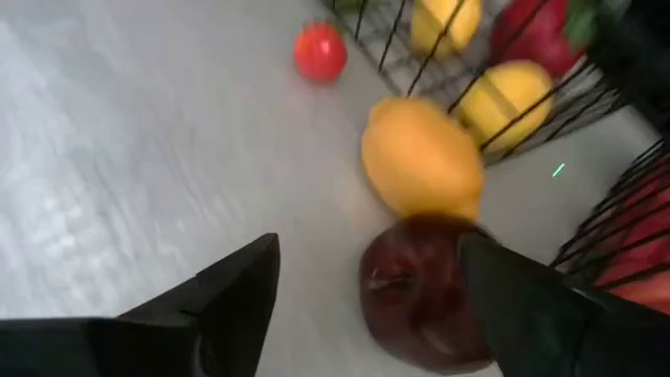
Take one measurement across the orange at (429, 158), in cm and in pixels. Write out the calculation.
Physical size ~ 6.5 cm
Opposite edges: (361, 154), (483, 162)
Size in the image = sqrt((483 - 361)**2 + (162 - 154)**2) = 122 px
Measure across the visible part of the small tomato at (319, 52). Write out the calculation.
Physical size ~ 3.4 cm
Opposite edges: (293, 52), (347, 52)
Size in the image = 347 - 293 = 54 px
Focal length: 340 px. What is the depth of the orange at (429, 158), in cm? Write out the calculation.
Distance from the camera = focal length * physical size / size in the image = 340 * 6.5 / 122 = 18.1 cm
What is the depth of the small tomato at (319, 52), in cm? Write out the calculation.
Distance from the camera = focal length * physical size / size in the image = 340 * 3.4 / 54 = 21.4 cm
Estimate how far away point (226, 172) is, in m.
0.185
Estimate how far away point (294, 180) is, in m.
0.196
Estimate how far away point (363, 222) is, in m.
0.199
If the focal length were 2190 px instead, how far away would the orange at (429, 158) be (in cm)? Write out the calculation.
Distance from the camera = focal length * physical size / size in the image = 2190 * 6.5 / 122 = 116.7 cm
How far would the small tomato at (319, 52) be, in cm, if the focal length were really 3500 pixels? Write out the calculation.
Distance from the camera = focal length * physical size / size in the image = 3500 * 3.4 / 54 = 220.4 cm
